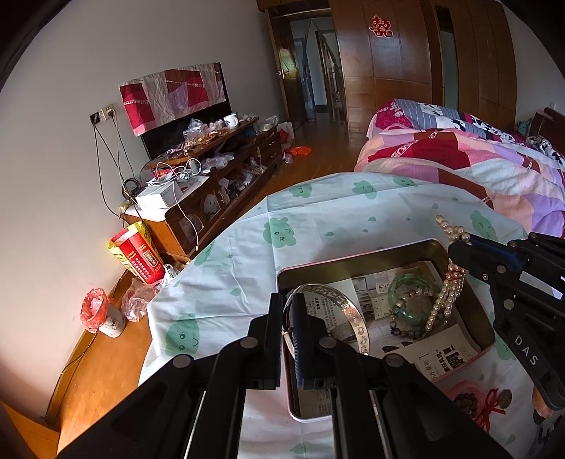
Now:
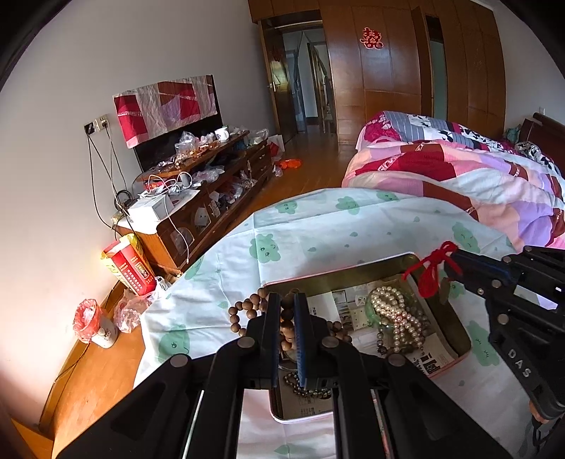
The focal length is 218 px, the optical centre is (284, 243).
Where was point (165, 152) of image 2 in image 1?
[173, 140]
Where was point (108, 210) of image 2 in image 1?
[116, 199]
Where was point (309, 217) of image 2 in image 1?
[325, 200]
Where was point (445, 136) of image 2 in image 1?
[457, 125]
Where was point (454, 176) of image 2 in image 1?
[468, 164]
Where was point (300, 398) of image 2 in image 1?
[318, 393]
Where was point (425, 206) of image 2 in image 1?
[443, 193]
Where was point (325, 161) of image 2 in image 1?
[335, 148]
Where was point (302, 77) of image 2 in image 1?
[311, 65]
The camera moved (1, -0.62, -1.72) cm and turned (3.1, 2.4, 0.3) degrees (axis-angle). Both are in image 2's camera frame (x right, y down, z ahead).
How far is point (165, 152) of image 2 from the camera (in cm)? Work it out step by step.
In image 1: (173, 140)
Lens distortion: too large to triangulate
Depth by eye ≈ 121.1 cm
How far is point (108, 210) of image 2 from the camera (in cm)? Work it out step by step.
In image 1: (116, 199)
Lens distortion: too large to triangulate
Depth by eye ≈ 99.1 cm
